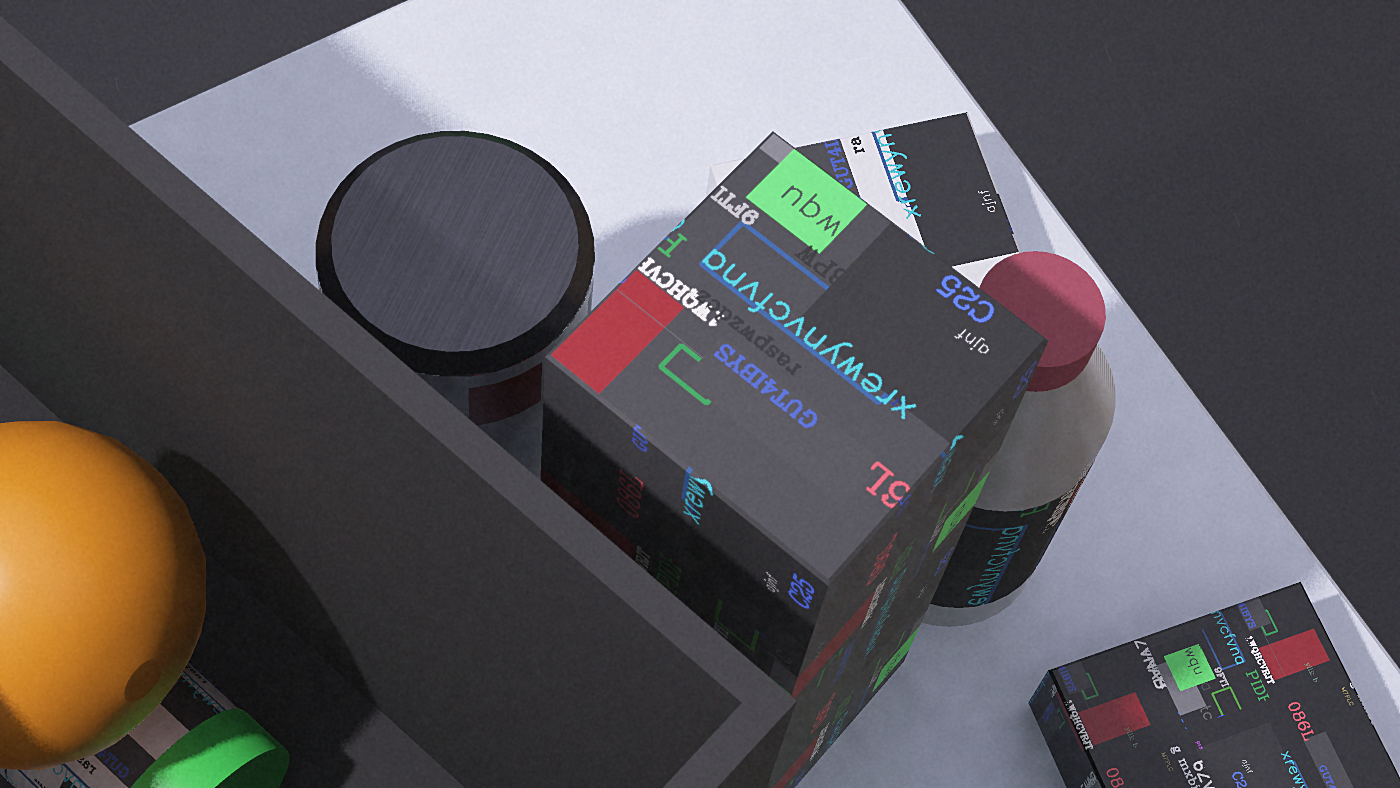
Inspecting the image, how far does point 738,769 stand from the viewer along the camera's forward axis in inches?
16.87

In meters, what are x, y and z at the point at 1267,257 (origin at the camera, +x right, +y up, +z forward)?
(0.386, 0.093, 1.662)

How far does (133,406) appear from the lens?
602mm

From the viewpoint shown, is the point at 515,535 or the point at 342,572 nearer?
the point at 515,535

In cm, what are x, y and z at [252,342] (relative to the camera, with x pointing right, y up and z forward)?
(-8.9, 1.0, 48.8)

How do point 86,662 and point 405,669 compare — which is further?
point 405,669

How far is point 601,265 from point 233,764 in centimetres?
19.7

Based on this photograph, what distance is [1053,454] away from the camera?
1.911ft

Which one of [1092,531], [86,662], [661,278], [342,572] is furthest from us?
[1092,531]

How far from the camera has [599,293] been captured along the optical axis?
710 millimetres

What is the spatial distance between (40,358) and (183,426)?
3.14 inches

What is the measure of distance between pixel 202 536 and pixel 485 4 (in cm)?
19.7

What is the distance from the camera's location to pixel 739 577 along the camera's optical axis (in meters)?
0.495

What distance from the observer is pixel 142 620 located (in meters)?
0.537

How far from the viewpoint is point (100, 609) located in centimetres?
52.8

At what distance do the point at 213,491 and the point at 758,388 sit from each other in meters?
0.183

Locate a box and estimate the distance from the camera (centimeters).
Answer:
(789,428), 47.8 centimeters

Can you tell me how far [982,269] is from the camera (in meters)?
0.691
